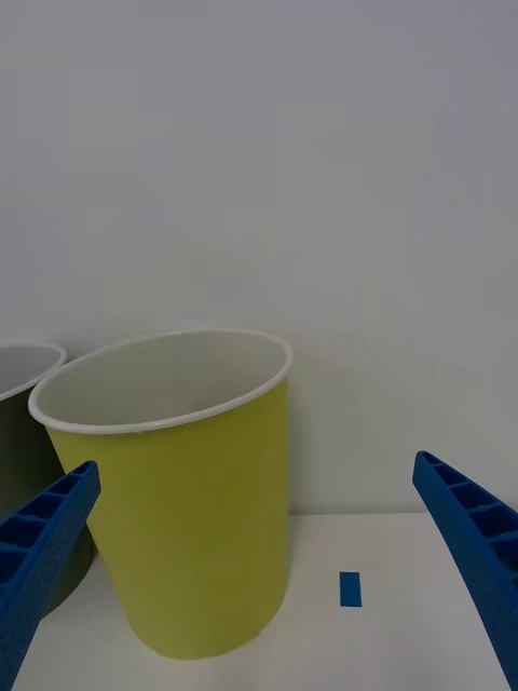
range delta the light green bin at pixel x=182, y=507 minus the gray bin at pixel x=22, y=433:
-60 millimetres
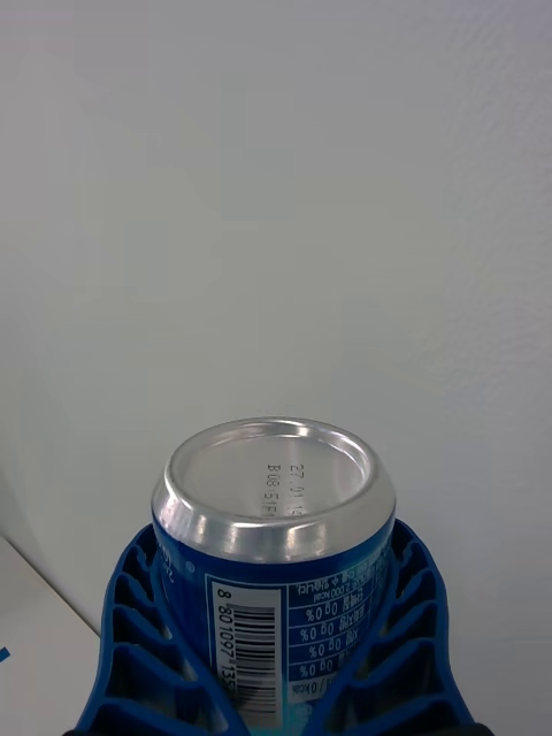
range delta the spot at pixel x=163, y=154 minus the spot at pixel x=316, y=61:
67 millimetres
